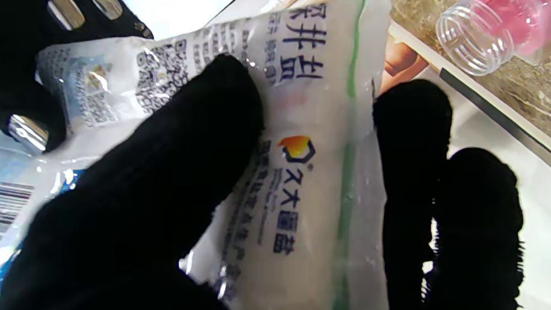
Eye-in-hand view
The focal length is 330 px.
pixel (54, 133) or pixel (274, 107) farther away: Pixel (54, 133)
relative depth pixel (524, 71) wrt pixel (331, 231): 32.0 cm
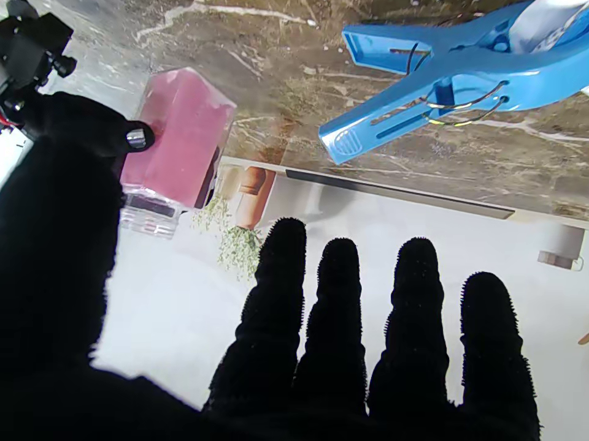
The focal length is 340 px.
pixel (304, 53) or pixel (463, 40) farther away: Pixel (304, 53)
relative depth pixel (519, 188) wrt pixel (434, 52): 23.4 cm
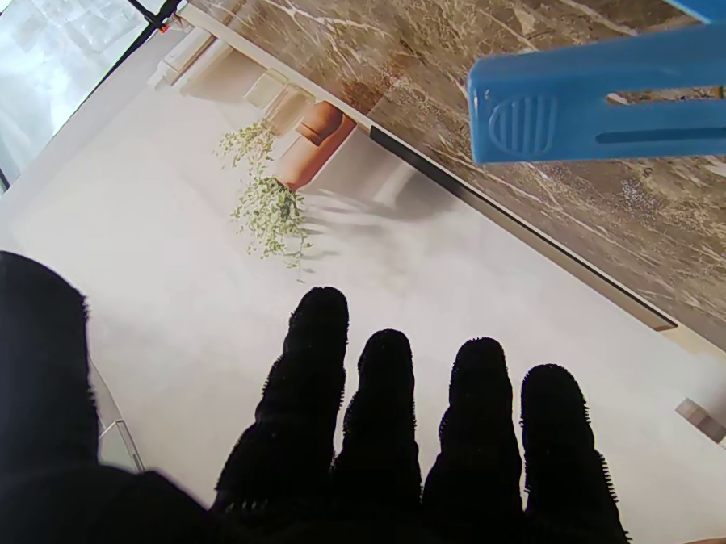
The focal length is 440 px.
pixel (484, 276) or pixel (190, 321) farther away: Pixel (190, 321)
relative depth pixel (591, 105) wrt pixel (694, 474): -35.2 cm
